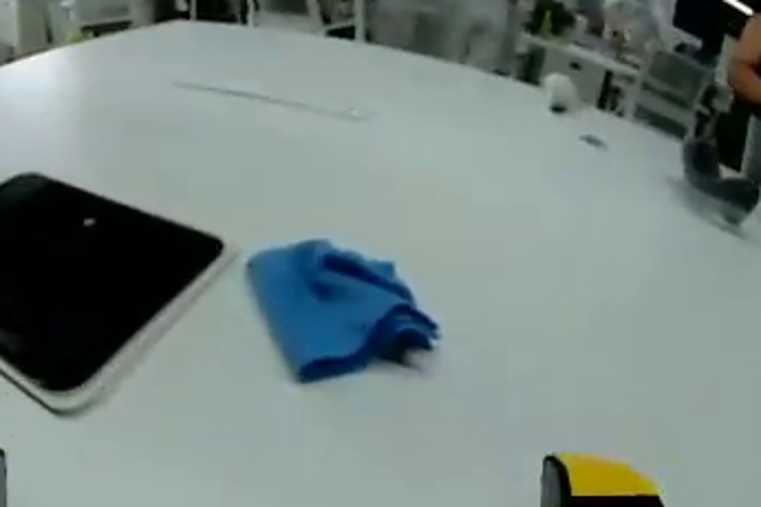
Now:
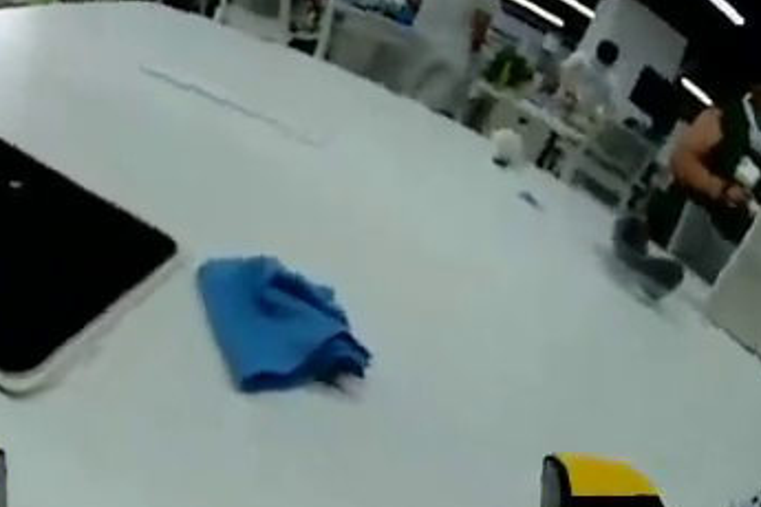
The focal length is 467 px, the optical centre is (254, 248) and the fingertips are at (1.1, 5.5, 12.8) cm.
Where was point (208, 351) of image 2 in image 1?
[263, 344]
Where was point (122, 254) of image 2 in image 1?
[167, 261]
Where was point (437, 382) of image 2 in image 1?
[513, 341]
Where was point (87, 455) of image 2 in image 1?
[144, 463]
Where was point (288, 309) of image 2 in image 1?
[344, 290]
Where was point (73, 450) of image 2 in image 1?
[130, 460]
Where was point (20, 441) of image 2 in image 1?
[69, 456]
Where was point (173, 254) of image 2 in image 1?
[220, 253]
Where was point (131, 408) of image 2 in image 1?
[187, 412]
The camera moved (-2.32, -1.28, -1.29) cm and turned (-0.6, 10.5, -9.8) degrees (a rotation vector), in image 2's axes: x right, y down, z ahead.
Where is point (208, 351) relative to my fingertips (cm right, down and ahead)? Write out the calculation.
In image 1: (263, 344)
Lens distortion: small
Corrected for the turn = (263, 344) rotated by (0.6, -10.5, 9.8) degrees = (161, 333)
Shift in x = 161 - 208 = -47 px
Pixels from centre = 161 - 254 = -93 px
Depth = (focal length · move right - pixels from centre · move ahead) / shift = (467 · (-2.32) - (-93) · (-1.29)) / (-47) = (-1083.44 - 119.97) / (-47) = -1203.41 / (-47) = 25.6 cm
Right of the camera ≈ -2.6 cm
Down from the camera ≈ 5.8 cm
From the fingertips = (right, down, depth) - fingertips = (-2.6, 5.8, 25.6) - (1.1, 5.5, 12.8) = (-3.7, 0.3, 12.8) cm
If I closed now, would that point be between the fingertips? no
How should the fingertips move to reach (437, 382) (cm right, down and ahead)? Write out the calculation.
In image 1: (513, 341)
Lens distortion: too large to triangulate
Depth ≈ 29.2 cm
Right of the camera ≈ 12.5 cm
Down from the camera ≈ 9.2 cm
From the fingertips = (right, down, depth) - fingertips = (12.5, 9.2, 29.2) - (1.1, 5.5, 12.8) = (11.4, 3.7, 16.4) cm
If I closed now, would that point be between the fingertips? no
